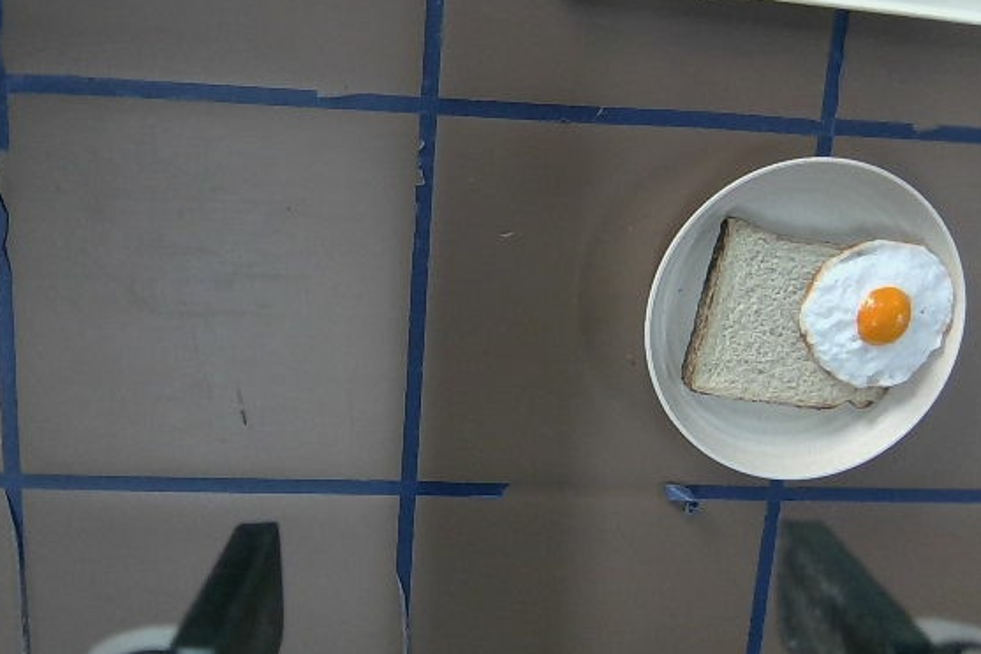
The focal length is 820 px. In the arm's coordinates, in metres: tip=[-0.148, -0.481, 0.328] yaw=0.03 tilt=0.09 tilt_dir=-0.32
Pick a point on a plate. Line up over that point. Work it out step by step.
Plate: pixel (844, 201)
Where the gripper would land: (438, 267)
Error right in the image: about 0.245 m
Error up in the image: about 0.034 m
Image right, in the arm's axes = (cos(yaw), sin(yaw)) = (cos(0.03), sin(0.03)) = (1.000, 0.030)
Image up, in the arm's axes = (-sin(yaw), cos(yaw)) = (-0.030, 1.000)
Move = error right * image right + error up * image up = 0.245 * (1.000, 0.030) + 0.034 * (-0.030, 1.000) = (0.244, 0.041) m
Goal = tip + move = (-0.148, -0.481) + (0.244, 0.041) = (0.096, -0.440) m
Distance to move = sqrt(0.244^2 + 0.041^2) = 0.247 m
Already lined up (within 0.02 m)? 0.247 >= 0.02, so no
